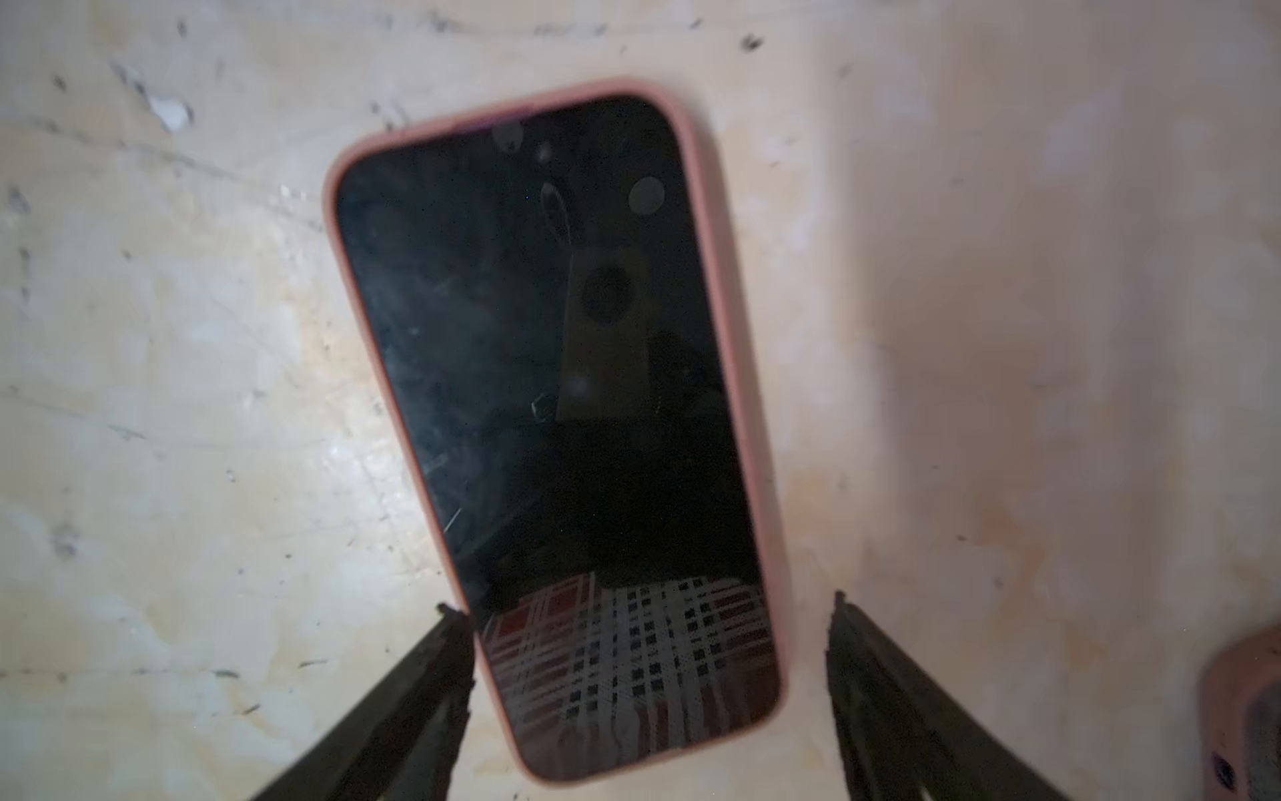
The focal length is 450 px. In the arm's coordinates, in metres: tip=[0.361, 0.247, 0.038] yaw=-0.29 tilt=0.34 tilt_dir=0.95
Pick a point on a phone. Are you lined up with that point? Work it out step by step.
Phone: at (554, 348)
Where the gripper would land: (634, 590)
Offset right in the picture ≈ -0.018 m
Offset up in the picture ≈ 0.058 m
Picture right, in the arm's axes = (cos(yaw), sin(yaw)) = (cos(-0.29), sin(-0.29)) = (0.958, -0.286)
Picture up, in the arm's axes = (-sin(yaw), cos(yaw)) = (0.286, 0.958)
Move = offset right × picture right + offset up × picture up = -0.018 × (0.958, -0.286) + 0.058 × (0.286, 0.958) = (-0.001, 0.061) m
New position = tip + move = (0.361, 0.247) + (-0.001, 0.061) = (0.360, 0.308) m
Length of the move = √((-0.001)² + 0.061²) = 0.061 m
Lined up (within 0.02 m)? 0.061 ≥ 0.02, so no
